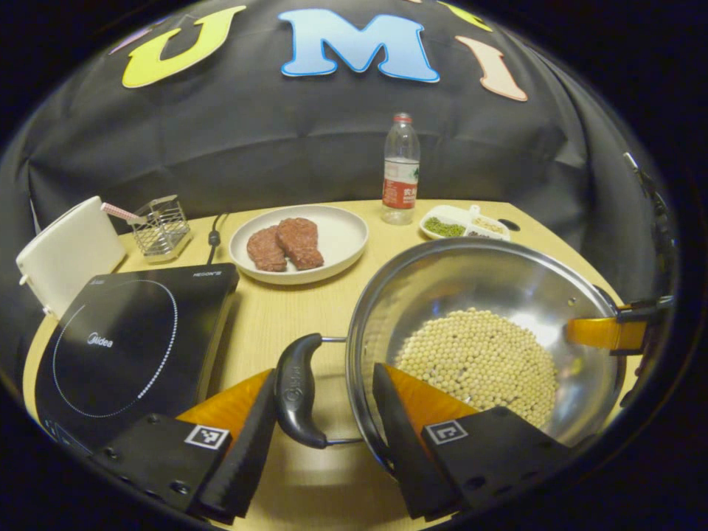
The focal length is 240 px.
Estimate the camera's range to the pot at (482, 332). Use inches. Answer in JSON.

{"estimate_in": 8.2}

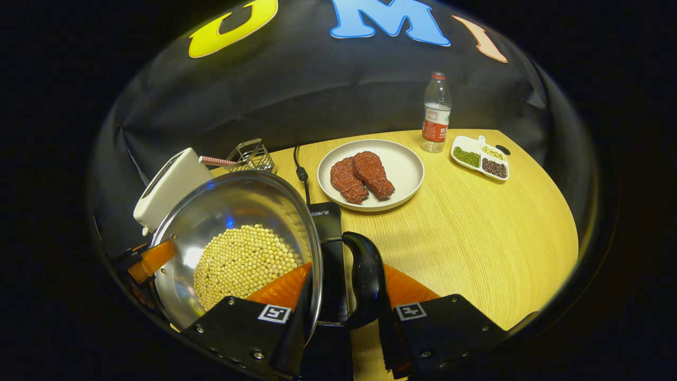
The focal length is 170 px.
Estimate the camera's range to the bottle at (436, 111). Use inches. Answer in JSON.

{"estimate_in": 10.7}

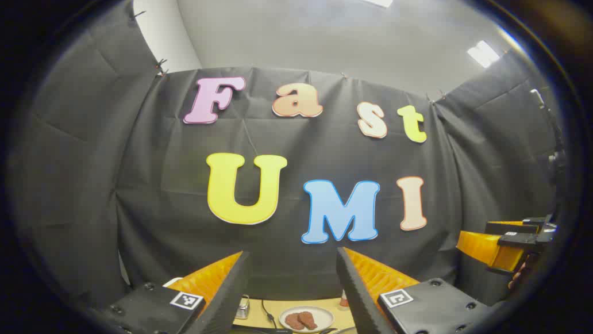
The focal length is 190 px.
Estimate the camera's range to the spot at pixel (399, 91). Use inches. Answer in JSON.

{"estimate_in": 45.4}

